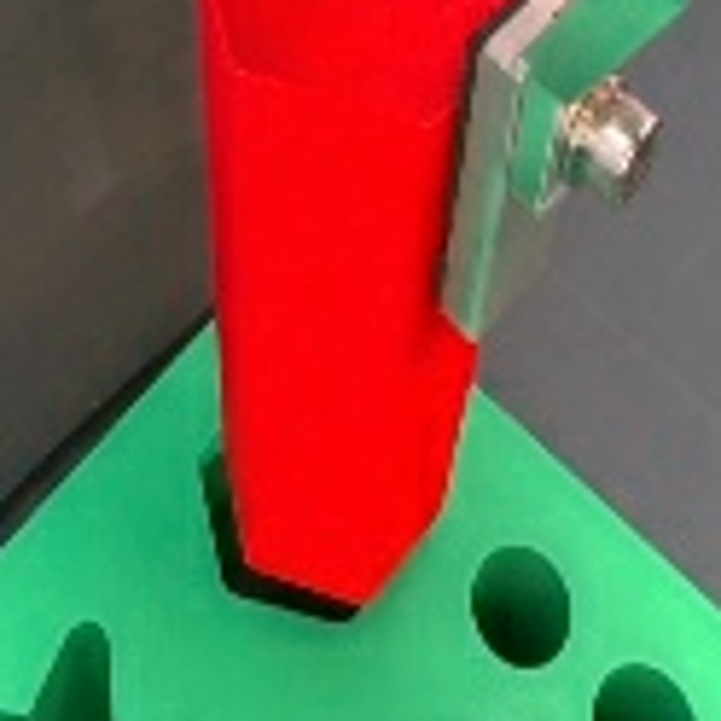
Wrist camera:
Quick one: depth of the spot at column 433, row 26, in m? 0.123 metres
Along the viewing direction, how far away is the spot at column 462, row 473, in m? 0.219 metres
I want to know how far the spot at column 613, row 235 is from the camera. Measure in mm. 322 millimetres
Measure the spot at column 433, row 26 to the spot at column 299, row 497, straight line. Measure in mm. 69 millimetres
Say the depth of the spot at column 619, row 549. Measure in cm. 21.2 centimetres
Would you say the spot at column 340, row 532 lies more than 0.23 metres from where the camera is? no
